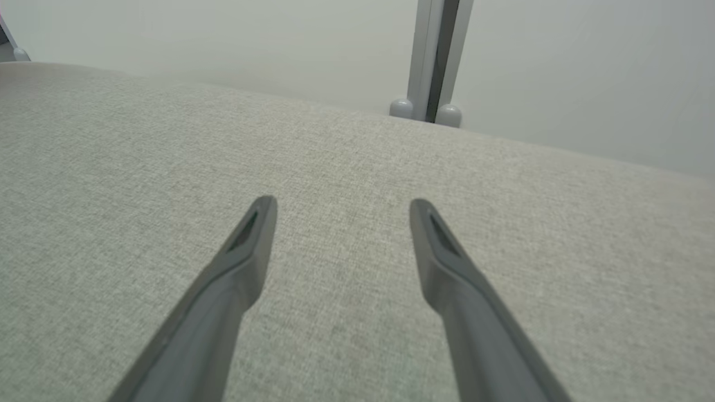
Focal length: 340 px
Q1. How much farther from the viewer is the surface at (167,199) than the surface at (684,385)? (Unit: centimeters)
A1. 6.2 centimetres

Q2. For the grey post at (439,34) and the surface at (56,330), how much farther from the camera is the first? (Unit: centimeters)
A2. 37.5 centimetres

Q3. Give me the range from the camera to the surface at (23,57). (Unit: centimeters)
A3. 79.9 centimetres

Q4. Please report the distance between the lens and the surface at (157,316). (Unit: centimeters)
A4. 13.0 centimetres

